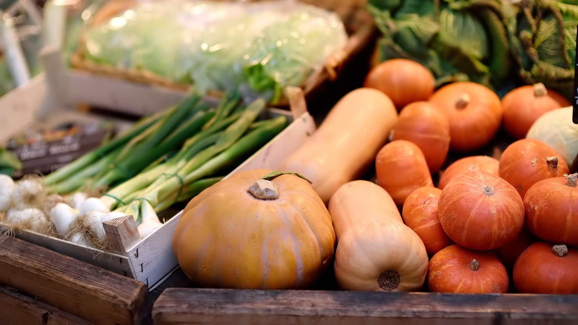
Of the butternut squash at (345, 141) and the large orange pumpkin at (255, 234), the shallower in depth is the large orange pumpkin.
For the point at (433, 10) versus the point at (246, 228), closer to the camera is the point at (246, 228).
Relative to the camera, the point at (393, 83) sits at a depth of 1191 millimeters.
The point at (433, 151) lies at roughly 1032 millimeters from the camera.
